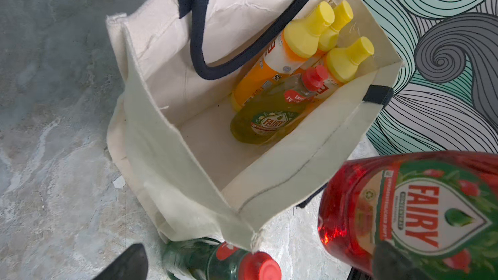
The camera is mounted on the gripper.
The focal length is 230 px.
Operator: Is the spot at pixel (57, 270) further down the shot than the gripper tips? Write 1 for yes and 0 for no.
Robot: 1.
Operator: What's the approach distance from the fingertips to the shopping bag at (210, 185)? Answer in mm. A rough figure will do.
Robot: 44mm along the approach axis.
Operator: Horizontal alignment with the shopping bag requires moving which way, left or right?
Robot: Left.
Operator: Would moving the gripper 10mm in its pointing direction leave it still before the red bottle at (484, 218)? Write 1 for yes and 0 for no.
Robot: 1
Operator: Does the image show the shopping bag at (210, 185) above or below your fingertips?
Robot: The shopping bag at (210, 185) appears above the fingertips in the image.
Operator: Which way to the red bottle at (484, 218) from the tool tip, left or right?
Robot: From what I can see, right.
